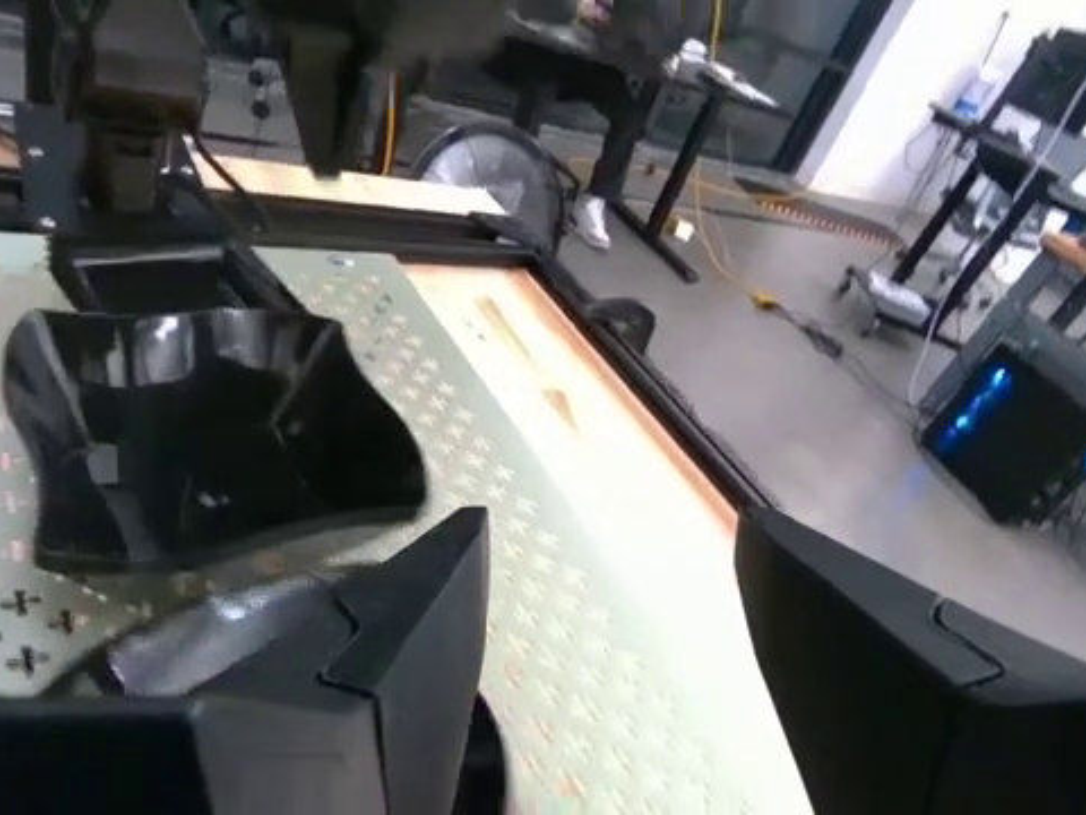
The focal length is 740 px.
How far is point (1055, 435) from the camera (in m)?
2.50
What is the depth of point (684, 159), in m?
3.37
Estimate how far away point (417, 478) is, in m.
0.19
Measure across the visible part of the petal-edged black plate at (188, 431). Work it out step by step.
Physical span ~ 10.0 cm
Opposite edges: (25, 443), (409, 434)
Span in pixels = sqrt((409 - 25)**2 + (443 - 434)**2) = 384 px
